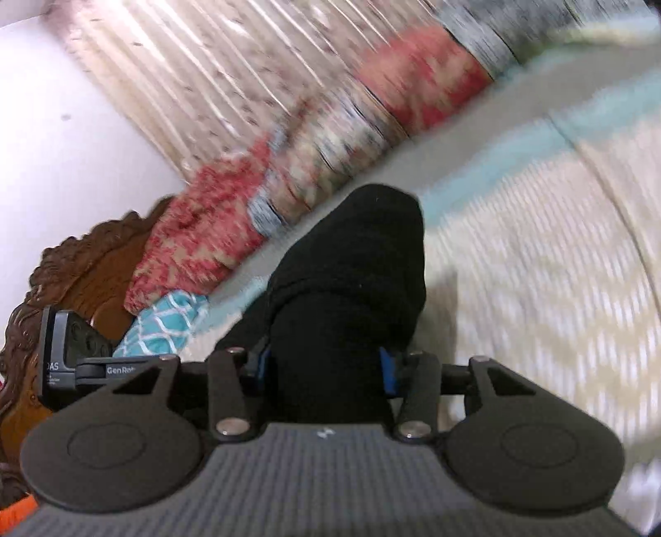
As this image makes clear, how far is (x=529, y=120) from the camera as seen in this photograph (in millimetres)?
319

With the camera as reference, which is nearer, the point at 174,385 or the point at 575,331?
the point at 174,385

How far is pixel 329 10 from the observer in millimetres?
929

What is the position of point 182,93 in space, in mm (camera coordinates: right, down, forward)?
(-716, -875, 1277)

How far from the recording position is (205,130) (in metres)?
1.406

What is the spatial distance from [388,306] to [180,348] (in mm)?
815

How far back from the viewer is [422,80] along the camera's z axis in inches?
20.44

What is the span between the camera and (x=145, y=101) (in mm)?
1324

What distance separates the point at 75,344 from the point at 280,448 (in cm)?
22.6

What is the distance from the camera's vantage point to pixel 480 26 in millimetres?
432

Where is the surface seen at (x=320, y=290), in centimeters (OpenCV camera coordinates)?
(-0.1, 1.2, 15.0)

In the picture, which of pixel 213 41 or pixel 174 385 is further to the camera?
pixel 213 41

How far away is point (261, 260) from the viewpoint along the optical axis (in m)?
0.782

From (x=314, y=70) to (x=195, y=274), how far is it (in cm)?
94.3

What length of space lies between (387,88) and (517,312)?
0.536m

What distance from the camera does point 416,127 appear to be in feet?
1.906

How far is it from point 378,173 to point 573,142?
1.353 ft

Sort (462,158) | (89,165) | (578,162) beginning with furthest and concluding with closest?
(89,165), (462,158), (578,162)

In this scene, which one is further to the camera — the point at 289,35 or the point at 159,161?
the point at 159,161

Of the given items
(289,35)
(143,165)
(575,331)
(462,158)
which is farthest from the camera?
(143,165)

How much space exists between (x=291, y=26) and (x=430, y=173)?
41.30 inches

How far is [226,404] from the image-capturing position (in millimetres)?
64

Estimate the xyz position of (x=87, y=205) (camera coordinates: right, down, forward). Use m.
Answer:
(-1.134, -0.285, 1.148)
